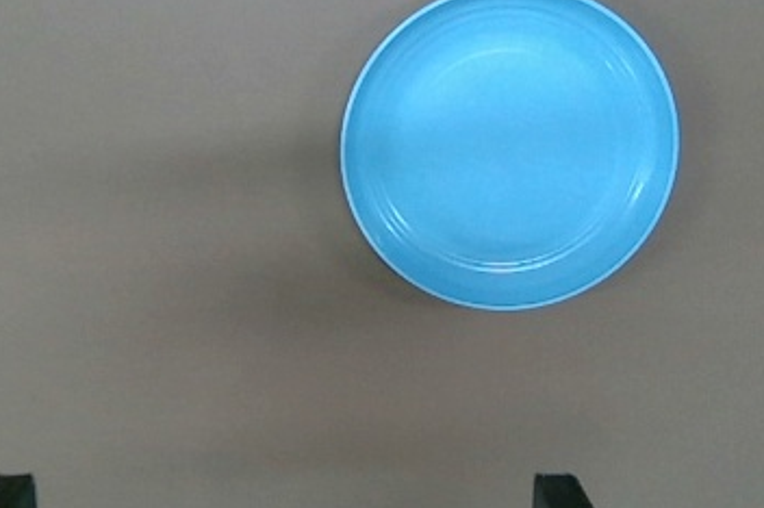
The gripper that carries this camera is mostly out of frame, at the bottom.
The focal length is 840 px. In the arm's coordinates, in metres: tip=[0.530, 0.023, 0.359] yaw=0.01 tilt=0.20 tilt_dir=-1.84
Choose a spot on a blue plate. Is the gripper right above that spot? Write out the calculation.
Blue plate: at (511, 142)
Where the gripper would land: (353, 120)
Error right in the image ≈ 0.095 m
Error up in the image ≈ -0.018 m
Image right, in the arm's axes = (cos(yaw), sin(yaw)) = (cos(0.01), sin(0.01)) = (1.000, 0.010)
Image up, in the arm's axes = (-sin(yaw), cos(yaw)) = (-0.010, 1.000)
Move = error right · image right + error up · image up = 0.095 · (1.000, 0.010) + (-0.018) · (-0.010, 1.000) = (0.095, -0.017) m
Goal = tip + move = (0.530, 0.023) + (0.095, -0.017) = (0.625, 0.006) m
Length of the move = √(0.095² + (-0.017)²) = 0.097 m
Lined up (within 0.02 m)? 0.097 ≥ 0.02, so no
